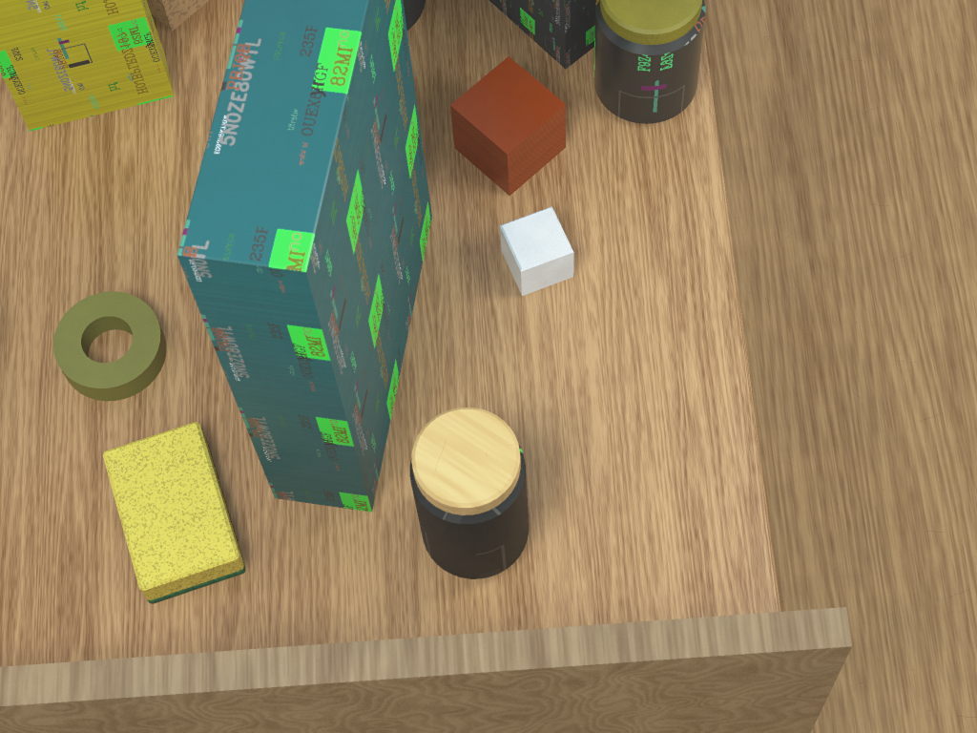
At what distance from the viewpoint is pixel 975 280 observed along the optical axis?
2.054m

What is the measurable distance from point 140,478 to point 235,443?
0.066 m

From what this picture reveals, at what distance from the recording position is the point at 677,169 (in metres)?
1.201

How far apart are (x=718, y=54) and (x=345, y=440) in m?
1.297

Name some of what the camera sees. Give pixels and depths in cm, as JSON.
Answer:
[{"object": "jar", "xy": [470, 492], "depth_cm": 98.5}, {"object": "sponge", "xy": [174, 513], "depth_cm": 108.4}]

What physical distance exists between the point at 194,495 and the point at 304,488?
0.065 meters

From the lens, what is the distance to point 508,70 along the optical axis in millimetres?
1177

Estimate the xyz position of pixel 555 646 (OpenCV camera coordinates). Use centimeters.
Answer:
(3.3, 13.7, 91.3)

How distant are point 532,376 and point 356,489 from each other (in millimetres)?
139

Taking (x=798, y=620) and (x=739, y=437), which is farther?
(x=739, y=437)

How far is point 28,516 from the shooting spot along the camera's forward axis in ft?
3.666

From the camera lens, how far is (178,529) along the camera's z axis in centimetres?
108.0

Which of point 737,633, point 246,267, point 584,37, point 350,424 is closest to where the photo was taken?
point 246,267

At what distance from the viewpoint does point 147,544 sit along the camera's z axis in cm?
107.7

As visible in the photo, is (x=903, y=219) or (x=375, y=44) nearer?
(x=375, y=44)

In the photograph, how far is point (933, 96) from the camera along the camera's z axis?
7.071ft

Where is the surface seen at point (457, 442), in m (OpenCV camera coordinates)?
(-0.017, 0.041, 0.998)

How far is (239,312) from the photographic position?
882 millimetres
